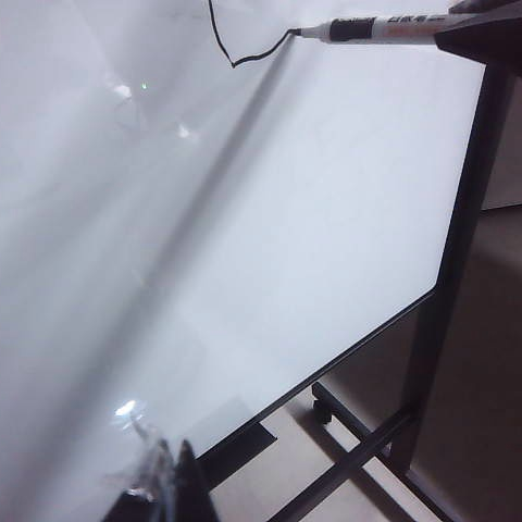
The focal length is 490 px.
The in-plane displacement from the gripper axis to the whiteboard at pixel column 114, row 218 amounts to 6.0 cm left and 4.9 cm down.
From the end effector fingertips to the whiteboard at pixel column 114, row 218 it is 23.7 cm.
